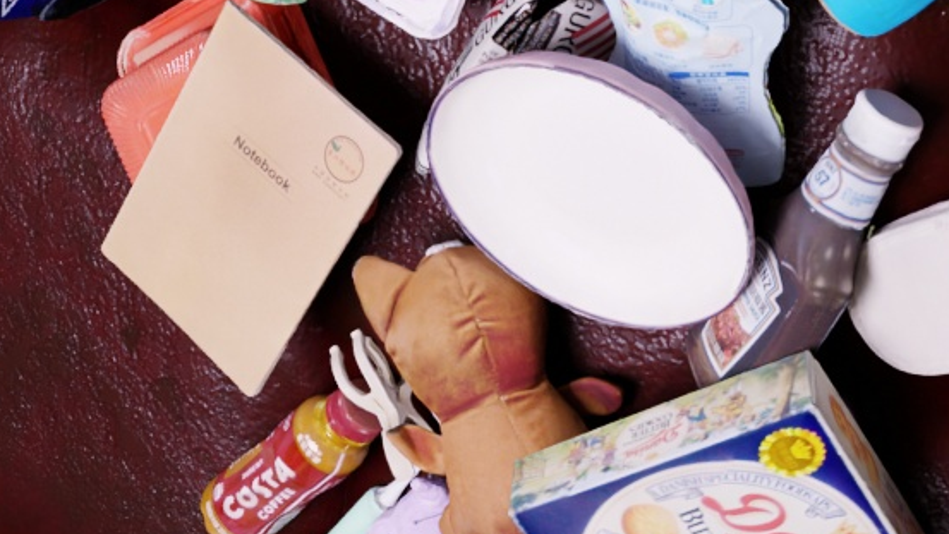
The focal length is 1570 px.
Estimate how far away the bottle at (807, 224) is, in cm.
83.1
